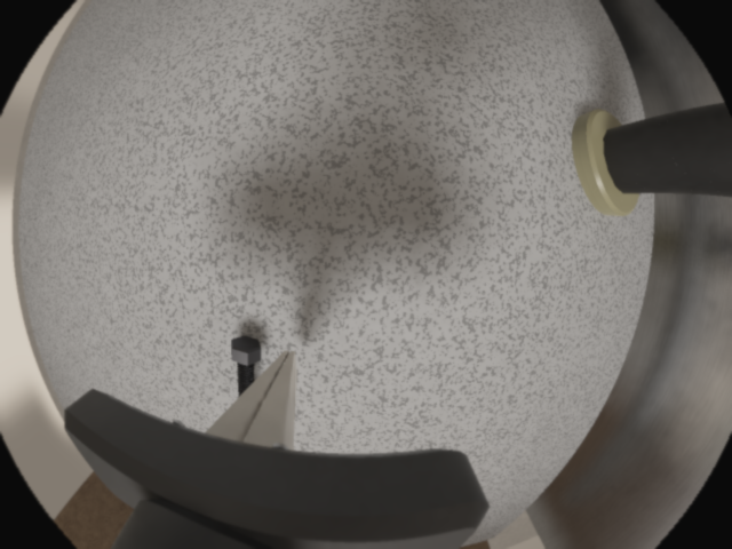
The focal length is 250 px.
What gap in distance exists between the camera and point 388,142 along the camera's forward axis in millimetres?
125

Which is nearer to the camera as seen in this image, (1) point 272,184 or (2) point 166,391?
(1) point 272,184

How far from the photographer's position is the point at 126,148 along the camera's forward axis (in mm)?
115

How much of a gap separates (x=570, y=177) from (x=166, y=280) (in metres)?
0.303

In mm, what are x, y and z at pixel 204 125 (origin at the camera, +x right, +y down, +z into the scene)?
(-107, -98, 118)

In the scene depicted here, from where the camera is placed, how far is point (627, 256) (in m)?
0.141

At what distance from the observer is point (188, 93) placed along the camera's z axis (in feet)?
0.364

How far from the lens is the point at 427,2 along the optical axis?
10.0 cm

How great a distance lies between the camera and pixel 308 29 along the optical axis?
0.106 meters

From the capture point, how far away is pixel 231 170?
0.125m

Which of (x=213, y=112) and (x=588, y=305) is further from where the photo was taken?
(x=588, y=305)

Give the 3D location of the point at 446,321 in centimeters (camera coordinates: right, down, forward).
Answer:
(5.0, 2.9, 14.6)

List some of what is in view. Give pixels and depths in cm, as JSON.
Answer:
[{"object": "bolt", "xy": [246, 356], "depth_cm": 12.8}]

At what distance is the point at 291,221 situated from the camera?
133mm

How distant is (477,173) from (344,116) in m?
0.085

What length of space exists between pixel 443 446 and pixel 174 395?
242 mm

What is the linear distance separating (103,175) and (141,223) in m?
0.084
